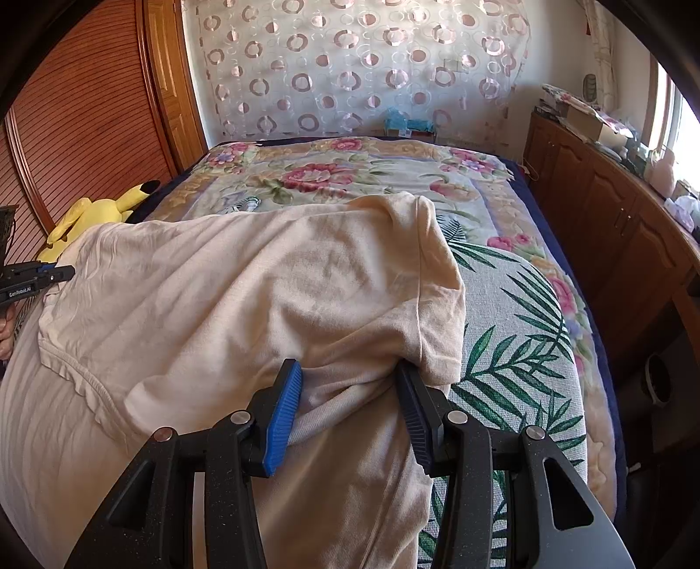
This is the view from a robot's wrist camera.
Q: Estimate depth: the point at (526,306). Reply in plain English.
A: Around 0.189 metres.
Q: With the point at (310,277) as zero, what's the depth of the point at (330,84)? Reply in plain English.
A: It's 1.191 metres farther away.
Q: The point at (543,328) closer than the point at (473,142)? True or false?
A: True
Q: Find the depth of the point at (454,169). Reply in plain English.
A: The depth is 0.917 metres.
